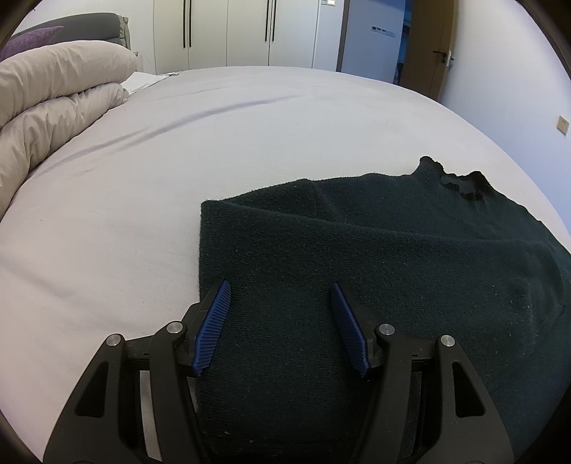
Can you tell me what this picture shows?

A dark garment lies on a pale bed in a bedroom, with a black two-fingered gripper reaching toward it.

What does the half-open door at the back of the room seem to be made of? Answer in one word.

Wood

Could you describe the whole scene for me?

A dark piece of clothing is spread on a bed with a pale sheet, and two black gripper fingers with blue tips are in front of it. Puffy bedding sits at the left edge of the bed. Behind it are white cabinet doors with dark handles, a partly open brown door and a plain white wall.

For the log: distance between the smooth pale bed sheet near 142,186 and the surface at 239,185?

9.5 cm.

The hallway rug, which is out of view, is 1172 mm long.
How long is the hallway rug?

The hallway rug is 1172 mm long.

